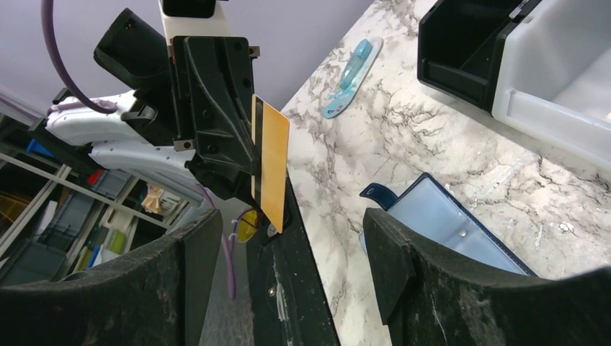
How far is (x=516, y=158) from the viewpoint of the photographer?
0.865 feet

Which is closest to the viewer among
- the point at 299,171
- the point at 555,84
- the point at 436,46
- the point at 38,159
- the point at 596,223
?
the point at 596,223

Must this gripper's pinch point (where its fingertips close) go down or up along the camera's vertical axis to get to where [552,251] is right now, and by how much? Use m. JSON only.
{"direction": "down", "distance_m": 0.035}

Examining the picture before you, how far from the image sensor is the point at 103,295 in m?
0.060

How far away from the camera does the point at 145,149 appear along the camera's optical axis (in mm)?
490

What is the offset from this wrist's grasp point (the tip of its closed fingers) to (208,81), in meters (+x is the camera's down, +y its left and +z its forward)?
(-0.092, 0.071, 0.095)

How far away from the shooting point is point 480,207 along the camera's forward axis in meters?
0.267

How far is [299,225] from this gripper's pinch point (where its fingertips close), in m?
0.310

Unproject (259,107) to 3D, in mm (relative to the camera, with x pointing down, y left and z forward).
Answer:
(-45, 32, 207)

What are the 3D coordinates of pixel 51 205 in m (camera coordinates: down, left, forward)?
(0.205, 1.761, 2.119)

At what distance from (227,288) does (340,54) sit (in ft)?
1.618

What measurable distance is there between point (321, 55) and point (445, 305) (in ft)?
2.360

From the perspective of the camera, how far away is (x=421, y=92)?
39.6 centimetres

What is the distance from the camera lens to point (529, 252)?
224mm

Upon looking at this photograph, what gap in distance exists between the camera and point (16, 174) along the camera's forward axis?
212.5 centimetres

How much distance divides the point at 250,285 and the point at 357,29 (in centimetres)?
52.6

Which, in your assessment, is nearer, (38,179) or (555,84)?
(555,84)

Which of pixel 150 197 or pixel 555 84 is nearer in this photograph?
pixel 555 84

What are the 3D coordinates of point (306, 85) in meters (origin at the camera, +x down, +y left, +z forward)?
(-0.199, 0.003, 0.695)

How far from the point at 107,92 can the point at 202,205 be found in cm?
33.4

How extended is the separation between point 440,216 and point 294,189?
0.276m

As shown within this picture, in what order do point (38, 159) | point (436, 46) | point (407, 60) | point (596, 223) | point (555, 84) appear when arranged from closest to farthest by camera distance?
point (596, 223) → point (555, 84) → point (436, 46) → point (407, 60) → point (38, 159)

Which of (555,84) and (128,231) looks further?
(128,231)

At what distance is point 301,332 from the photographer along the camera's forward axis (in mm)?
350

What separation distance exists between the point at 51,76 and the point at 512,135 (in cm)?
78.3

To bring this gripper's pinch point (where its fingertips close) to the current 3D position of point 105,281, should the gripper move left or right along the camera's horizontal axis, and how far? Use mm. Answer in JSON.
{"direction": "left", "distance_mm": 36}

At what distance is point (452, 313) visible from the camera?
6.4 cm
